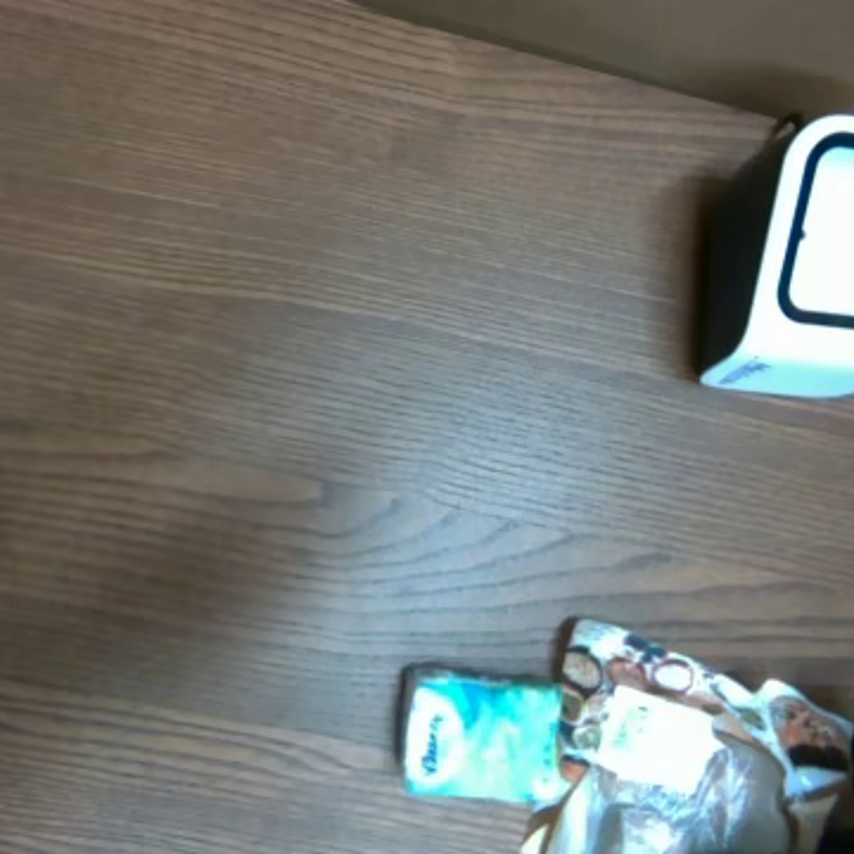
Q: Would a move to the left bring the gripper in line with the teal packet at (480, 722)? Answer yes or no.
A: no
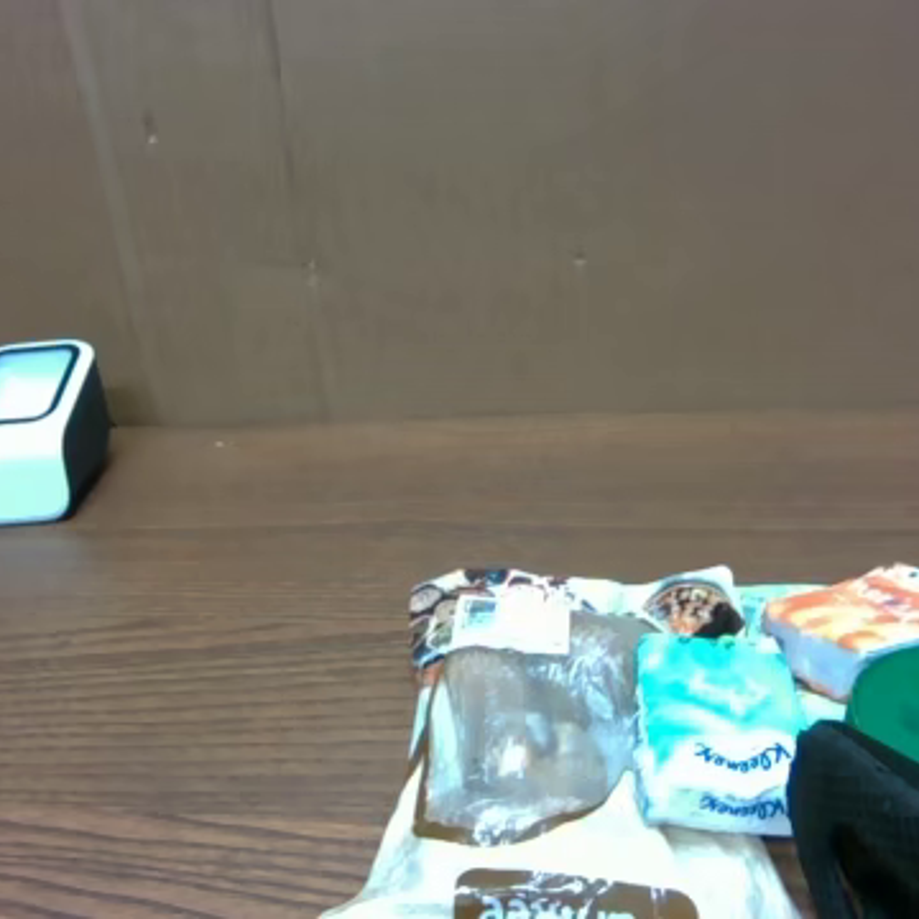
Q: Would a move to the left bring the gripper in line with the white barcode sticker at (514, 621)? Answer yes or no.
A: no
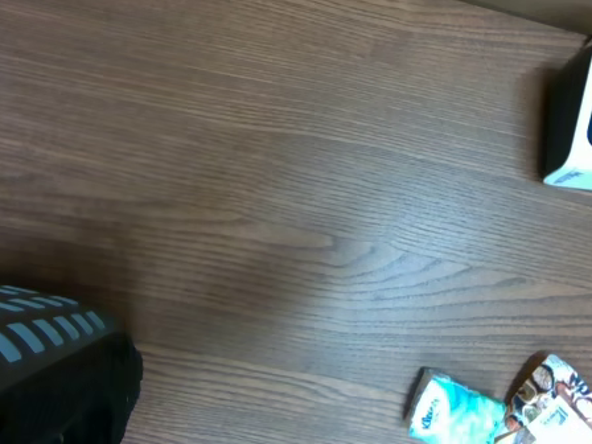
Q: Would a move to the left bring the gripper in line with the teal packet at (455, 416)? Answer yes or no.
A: no
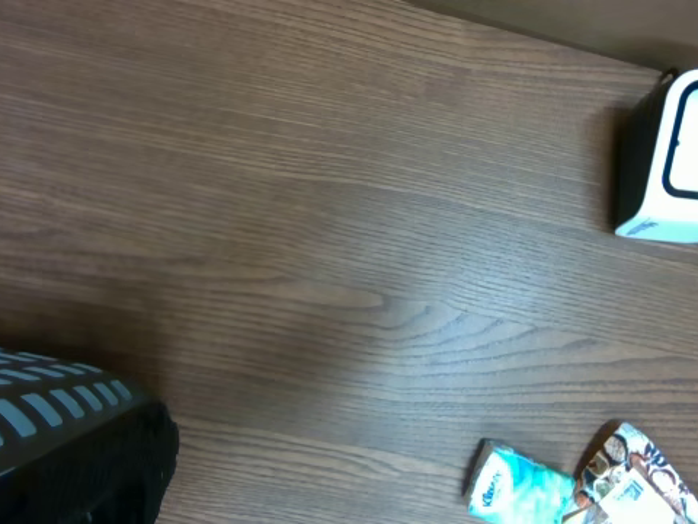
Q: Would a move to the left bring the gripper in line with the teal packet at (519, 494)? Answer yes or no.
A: no
